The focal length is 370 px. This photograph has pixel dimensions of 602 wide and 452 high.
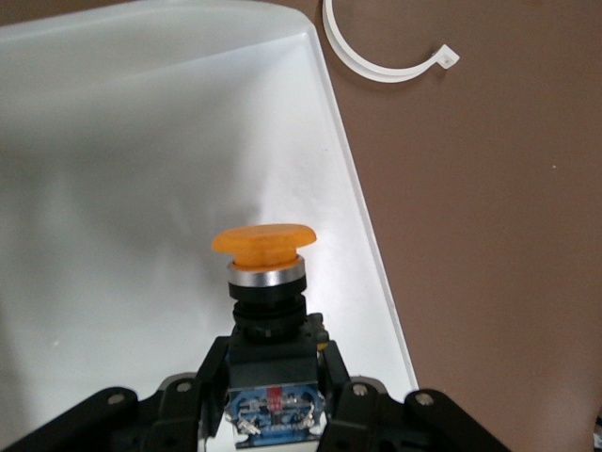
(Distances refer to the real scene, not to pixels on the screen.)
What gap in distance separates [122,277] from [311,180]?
12.4 centimetres

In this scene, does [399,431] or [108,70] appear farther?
[108,70]

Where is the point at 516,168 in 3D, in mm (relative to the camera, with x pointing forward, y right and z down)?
(468, 276, -77)

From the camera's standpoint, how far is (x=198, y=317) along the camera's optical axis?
206 millimetres

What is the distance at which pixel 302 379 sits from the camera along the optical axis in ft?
0.42

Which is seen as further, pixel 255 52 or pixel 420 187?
pixel 420 187

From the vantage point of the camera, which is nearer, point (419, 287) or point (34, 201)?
point (34, 201)

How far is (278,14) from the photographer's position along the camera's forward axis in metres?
0.20

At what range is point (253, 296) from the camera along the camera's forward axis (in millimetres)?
129

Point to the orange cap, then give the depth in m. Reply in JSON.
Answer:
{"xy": [264, 239], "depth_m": 0.132}

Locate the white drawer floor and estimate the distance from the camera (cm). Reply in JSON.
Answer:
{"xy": [142, 140], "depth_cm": 20.9}

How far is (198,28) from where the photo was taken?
0.629ft

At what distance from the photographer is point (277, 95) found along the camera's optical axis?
0.21 metres

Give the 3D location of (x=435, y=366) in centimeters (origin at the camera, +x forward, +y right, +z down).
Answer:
(46.6, 17.1, 17.9)

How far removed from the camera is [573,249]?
0.49 meters

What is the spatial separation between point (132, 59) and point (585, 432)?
27.02 inches

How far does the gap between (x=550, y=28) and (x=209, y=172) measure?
1.649ft

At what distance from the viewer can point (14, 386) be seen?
209 millimetres

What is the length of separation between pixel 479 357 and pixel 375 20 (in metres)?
0.44
